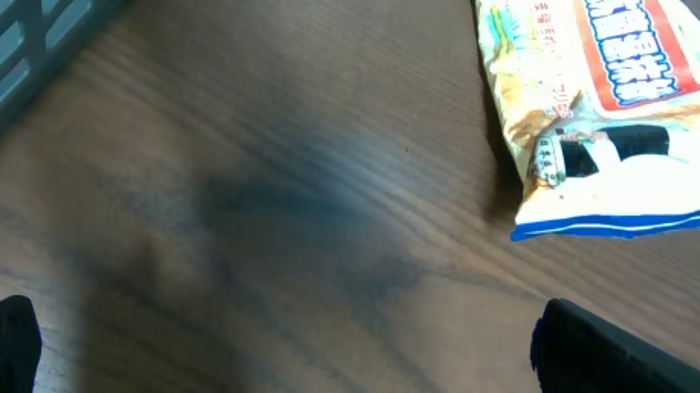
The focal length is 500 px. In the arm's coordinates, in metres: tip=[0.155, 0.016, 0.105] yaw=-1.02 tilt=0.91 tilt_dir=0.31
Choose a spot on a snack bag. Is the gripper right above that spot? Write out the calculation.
Snack bag: at (616, 75)
Spot straight below the gripper: (206, 349)
Offset right in the image ~ 0.189 m
Offset up in the image ~ 0.129 m
Image right, in the arm's axes = (cos(yaw), sin(yaw)) = (cos(-1.02), sin(-1.02)) = (0.523, -0.852)
Image up, in the arm's axes = (-sin(yaw), cos(yaw)) = (0.852, 0.523)
Move = offset right * image right + offset up * image up = 0.189 * (0.523, -0.852) + 0.129 * (0.852, 0.523) = (0.209, -0.094) m
Goal = tip + move = (0.155, 0.016) + (0.209, -0.094) = (0.364, -0.078) m
Length of the move = sqrt(0.209**2 + (-0.094)**2) = 0.229 m
Lined up (within 0.02 m)? 0.229 >= 0.02, so no
